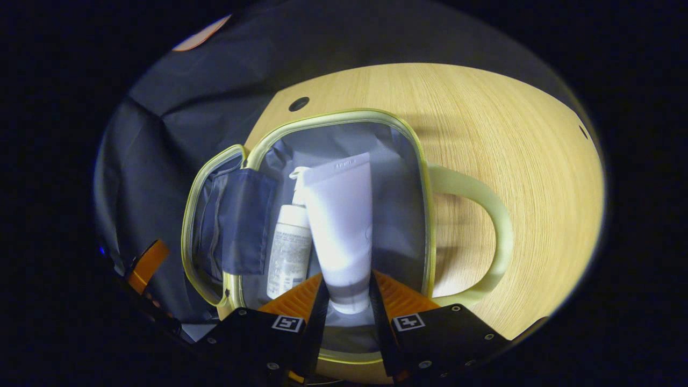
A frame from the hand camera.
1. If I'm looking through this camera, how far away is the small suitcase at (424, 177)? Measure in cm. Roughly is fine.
12 centimetres
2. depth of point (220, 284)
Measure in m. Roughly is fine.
0.21 metres
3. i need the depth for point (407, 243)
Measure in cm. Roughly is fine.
16 centimetres
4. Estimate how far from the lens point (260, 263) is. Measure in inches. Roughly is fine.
7 inches
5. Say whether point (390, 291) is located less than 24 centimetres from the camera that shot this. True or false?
true
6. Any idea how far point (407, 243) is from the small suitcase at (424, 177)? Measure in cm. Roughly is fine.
8 centimetres
